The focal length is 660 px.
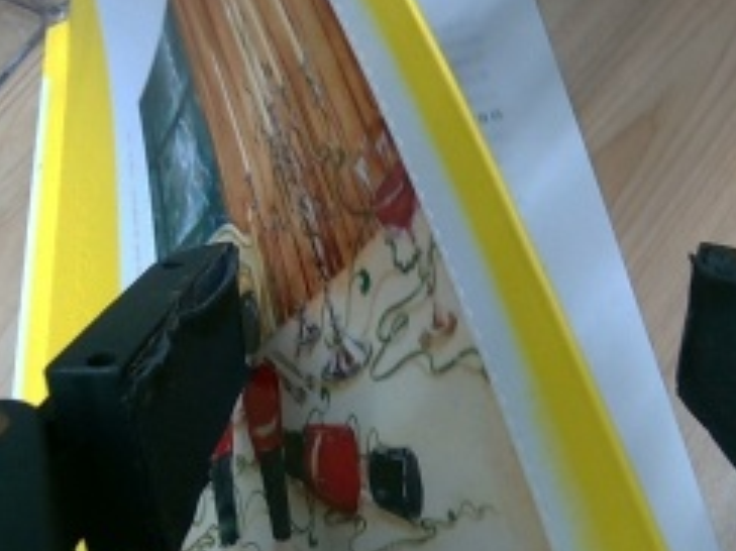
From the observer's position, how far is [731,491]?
4.99 inches

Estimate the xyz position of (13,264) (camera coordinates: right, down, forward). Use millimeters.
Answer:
(-101, -3, 195)

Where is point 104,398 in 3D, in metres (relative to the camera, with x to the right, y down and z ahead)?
(-0.028, 0.013, 0.071)

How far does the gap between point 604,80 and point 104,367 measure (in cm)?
15.4

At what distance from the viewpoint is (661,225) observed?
155 mm

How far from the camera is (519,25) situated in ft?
0.63

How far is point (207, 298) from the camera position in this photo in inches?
3.68

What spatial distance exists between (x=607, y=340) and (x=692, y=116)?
2.61 inches

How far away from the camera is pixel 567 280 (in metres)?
0.15

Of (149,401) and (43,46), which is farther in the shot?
(43,46)

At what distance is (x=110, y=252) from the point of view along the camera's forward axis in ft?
0.60

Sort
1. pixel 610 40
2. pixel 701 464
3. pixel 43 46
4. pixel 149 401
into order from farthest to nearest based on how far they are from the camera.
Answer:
1. pixel 43 46
2. pixel 610 40
3. pixel 701 464
4. pixel 149 401

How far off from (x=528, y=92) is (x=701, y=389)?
10.9 centimetres

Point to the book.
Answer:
(383, 319)

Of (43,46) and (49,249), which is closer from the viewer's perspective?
(49,249)

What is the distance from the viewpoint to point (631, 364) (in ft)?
0.47

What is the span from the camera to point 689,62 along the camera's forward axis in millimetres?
173
